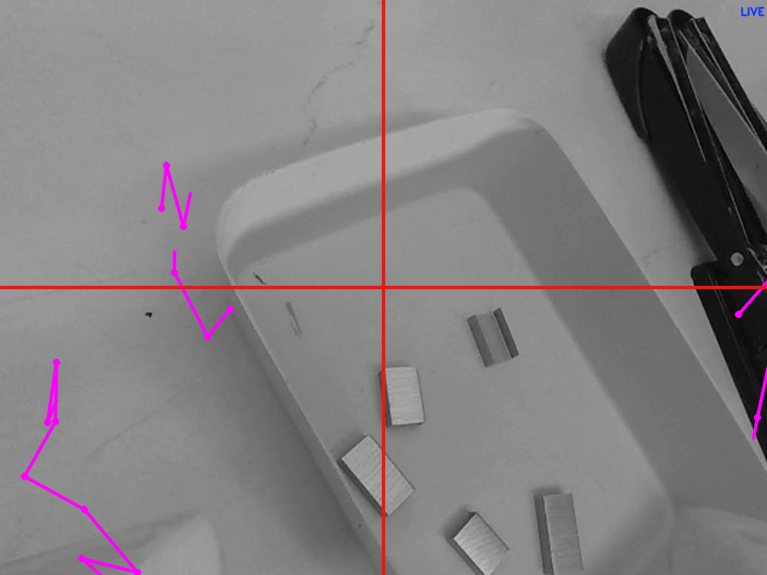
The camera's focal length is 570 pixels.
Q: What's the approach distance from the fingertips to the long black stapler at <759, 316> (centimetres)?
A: 16.6 cm.
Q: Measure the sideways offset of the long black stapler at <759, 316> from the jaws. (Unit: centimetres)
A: Right by 14.5 cm.
